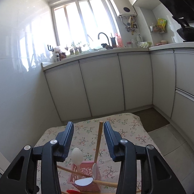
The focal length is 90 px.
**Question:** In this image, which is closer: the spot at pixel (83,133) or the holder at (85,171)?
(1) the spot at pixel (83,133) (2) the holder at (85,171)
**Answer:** (2) the holder at (85,171)

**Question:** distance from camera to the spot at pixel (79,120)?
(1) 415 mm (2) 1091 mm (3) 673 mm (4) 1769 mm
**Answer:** (2) 1091 mm

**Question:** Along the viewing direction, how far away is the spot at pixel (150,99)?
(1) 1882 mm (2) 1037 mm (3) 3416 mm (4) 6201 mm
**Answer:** (2) 1037 mm

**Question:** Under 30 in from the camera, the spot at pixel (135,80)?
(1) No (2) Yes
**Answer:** (1) No

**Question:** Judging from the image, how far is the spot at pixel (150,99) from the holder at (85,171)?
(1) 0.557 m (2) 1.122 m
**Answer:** (2) 1.122 m

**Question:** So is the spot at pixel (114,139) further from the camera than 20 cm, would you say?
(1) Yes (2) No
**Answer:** (2) No

